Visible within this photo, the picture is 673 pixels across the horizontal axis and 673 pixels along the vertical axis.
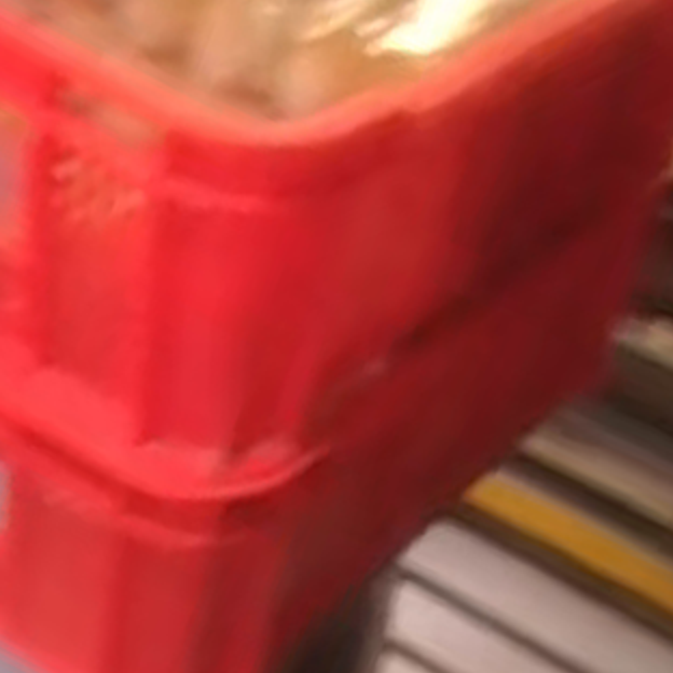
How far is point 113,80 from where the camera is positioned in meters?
0.814

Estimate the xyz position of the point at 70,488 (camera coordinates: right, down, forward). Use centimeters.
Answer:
(-12.9, 7.4, 81.6)

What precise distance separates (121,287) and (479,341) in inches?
10.97

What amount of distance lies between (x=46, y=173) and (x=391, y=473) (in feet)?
0.997

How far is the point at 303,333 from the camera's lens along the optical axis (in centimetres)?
74.3

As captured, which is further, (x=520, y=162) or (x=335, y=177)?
(x=520, y=162)

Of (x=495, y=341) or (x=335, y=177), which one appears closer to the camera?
(x=335, y=177)

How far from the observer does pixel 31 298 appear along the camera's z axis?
761 mm

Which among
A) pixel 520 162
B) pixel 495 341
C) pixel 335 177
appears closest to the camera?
pixel 335 177

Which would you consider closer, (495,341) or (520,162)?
(520,162)

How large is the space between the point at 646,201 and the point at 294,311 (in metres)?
0.387

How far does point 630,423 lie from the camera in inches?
75.23

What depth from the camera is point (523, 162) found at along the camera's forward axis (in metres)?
0.855

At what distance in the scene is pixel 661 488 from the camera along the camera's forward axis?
191.2cm

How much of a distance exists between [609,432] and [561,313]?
912 millimetres

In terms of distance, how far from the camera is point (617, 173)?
98.2 cm

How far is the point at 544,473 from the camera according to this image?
6.407 ft

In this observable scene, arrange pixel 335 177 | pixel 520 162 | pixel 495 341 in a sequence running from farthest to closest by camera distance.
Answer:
pixel 495 341
pixel 520 162
pixel 335 177

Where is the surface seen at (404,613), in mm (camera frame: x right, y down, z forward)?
(80, 325, 1969)

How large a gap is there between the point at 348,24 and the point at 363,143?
0.142 metres

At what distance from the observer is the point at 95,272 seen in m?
0.737

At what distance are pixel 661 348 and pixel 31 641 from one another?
1052mm

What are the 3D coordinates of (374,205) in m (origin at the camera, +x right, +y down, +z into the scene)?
(0.016, -0.056, 0.732)
